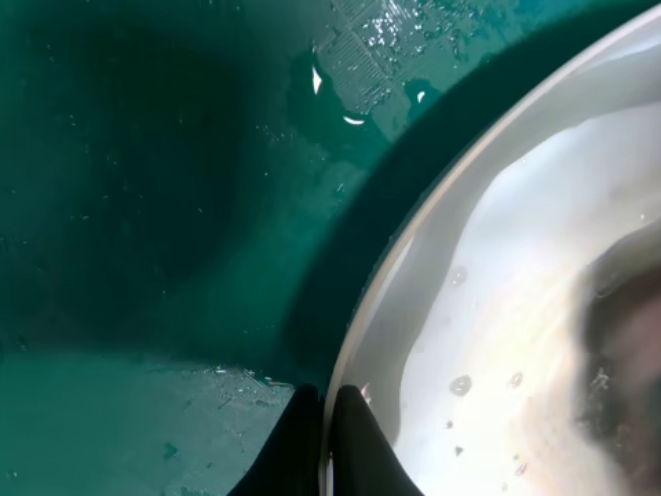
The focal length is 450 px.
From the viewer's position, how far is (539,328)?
0.10 meters

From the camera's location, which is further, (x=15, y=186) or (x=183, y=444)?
(x=183, y=444)

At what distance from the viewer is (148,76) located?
0.249 ft

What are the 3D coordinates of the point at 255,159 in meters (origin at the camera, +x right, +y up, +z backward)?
(-0.014, 0.017, -0.084)

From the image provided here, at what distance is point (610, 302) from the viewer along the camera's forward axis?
0.344ft

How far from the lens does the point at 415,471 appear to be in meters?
0.11

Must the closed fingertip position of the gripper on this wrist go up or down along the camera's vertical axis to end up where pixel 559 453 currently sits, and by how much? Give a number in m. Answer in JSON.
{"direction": "down", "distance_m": 0.021}

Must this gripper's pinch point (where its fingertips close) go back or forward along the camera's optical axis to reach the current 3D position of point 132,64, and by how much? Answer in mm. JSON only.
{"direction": "back", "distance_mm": 20}

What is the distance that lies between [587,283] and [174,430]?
0.10 metres

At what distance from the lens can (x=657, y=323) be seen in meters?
0.11

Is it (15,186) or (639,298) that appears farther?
(639,298)

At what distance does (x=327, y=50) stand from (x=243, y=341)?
6.1cm

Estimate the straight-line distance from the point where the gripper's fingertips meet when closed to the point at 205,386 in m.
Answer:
0.03

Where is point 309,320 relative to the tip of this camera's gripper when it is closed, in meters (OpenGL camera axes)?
(-0.003, 0.018, -0.003)

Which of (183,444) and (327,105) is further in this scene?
(183,444)

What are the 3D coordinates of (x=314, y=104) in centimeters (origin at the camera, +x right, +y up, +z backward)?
(-0.3, 2.6, -8.2)

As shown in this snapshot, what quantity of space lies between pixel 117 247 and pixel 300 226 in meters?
0.04

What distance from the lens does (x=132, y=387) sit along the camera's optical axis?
0.315 feet

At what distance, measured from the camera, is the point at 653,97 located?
0.294ft

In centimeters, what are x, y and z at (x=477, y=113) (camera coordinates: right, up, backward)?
(2.9, 2.6, -8.7)

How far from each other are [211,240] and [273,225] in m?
0.01

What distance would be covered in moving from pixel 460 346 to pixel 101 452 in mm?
85

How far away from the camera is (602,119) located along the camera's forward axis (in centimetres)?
8.9

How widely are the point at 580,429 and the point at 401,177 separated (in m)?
0.08

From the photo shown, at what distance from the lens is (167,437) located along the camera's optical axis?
0.10 metres
